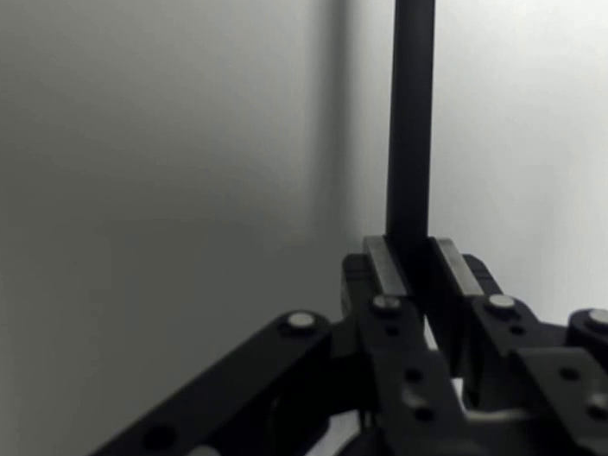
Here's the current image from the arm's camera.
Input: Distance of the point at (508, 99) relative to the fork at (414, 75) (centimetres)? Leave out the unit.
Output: 5
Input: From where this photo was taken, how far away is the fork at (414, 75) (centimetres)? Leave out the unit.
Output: 16
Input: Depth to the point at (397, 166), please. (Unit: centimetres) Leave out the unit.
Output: 17
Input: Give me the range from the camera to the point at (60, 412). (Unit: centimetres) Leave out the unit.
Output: 23
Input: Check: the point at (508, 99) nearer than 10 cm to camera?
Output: no
